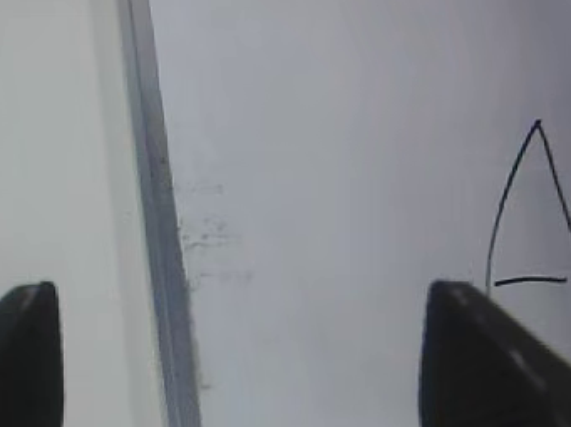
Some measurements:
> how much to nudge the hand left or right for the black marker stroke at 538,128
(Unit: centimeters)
I'd say 16.8 cm to the right.
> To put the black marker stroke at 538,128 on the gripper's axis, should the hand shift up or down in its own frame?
The gripper should go down.
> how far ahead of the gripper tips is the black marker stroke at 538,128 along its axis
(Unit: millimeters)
327 mm or so.
